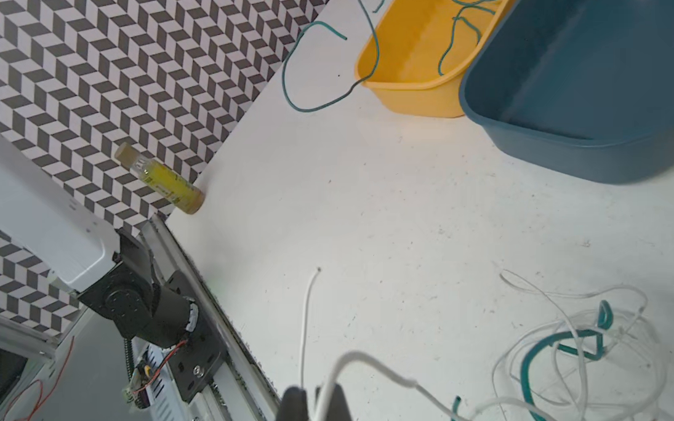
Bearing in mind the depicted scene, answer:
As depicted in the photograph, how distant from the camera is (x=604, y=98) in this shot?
1.213ft

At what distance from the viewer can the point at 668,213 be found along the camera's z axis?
30.6cm

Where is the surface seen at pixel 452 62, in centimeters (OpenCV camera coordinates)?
(14.1, -17.3, 51.4)

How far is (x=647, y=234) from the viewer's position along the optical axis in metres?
0.306

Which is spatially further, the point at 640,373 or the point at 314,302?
the point at 314,302

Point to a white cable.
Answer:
(358,356)

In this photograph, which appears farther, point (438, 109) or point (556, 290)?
point (438, 109)

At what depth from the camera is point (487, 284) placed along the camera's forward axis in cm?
35.4

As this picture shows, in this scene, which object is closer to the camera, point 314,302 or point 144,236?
point 314,302

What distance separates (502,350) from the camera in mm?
322

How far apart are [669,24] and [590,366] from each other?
28.2 centimetres

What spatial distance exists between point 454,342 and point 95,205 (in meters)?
0.654

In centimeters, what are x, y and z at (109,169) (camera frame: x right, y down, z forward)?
(-41.4, -6.8, 70.6)

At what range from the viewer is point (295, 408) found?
85 millimetres

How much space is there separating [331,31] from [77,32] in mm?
443

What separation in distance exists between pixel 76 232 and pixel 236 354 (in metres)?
0.208

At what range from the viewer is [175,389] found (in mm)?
477

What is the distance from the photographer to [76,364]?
25.49 inches
